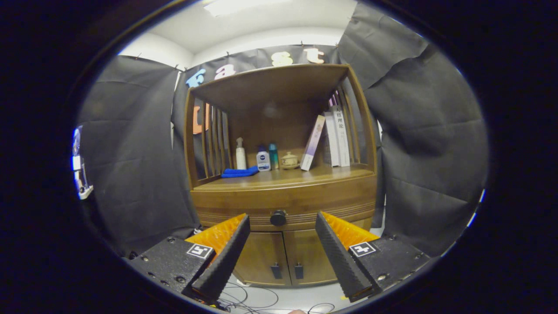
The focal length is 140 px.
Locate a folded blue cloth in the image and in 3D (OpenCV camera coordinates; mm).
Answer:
(238, 173), at (-179, 67, 547)

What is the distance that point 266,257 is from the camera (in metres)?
0.331

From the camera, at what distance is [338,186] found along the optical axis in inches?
12.64

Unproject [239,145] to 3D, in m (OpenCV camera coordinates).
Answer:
(-0.213, -0.073, 0.659)

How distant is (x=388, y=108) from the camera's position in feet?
2.221

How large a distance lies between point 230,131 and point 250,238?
58.1 centimetres

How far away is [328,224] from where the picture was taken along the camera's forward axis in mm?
112

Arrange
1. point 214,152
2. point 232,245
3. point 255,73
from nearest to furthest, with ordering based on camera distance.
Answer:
point 232,245
point 255,73
point 214,152

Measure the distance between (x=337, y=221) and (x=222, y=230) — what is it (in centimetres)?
10.8

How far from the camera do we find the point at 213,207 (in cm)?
34.4

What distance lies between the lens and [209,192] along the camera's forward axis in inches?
13.65

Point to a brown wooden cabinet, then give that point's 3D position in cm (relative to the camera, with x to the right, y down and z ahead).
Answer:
(283, 192), at (0.1, 9.2, 33.2)

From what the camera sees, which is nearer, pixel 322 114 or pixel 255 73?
pixel 255 73

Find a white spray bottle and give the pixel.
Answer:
(240, 153)

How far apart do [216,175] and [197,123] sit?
785 millimetres

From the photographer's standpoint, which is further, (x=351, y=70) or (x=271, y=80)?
(x=271, y=80)

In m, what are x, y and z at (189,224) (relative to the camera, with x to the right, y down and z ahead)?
(-0.908, 0.730, 0.981)

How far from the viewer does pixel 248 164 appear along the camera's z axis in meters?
0.695

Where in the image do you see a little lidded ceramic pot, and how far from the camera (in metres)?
(289, 160), 0.605 metres

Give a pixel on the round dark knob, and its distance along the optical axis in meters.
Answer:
(278, 217), 0.290 meters

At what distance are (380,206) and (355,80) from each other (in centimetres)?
102.0

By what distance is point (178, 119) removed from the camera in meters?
1.012
